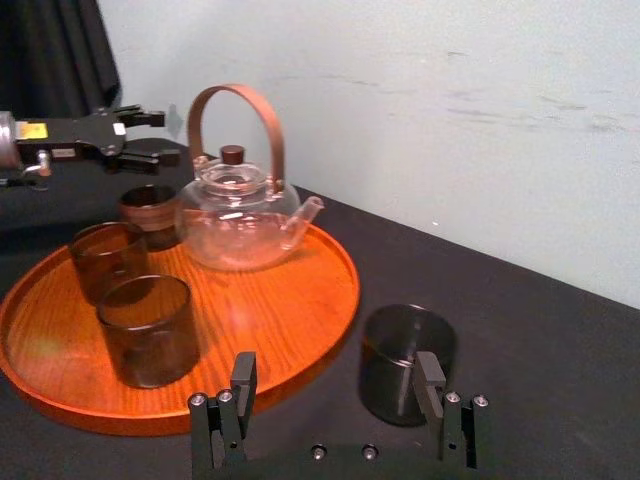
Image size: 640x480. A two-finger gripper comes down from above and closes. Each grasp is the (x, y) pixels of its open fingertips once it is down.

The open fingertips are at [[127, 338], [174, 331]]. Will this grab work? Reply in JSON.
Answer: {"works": false, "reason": "too_narrow"}

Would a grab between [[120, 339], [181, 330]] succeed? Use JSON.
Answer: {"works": false, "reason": "too_narrow"}

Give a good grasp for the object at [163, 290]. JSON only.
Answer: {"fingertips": [[87, 347], [208, 315]]}

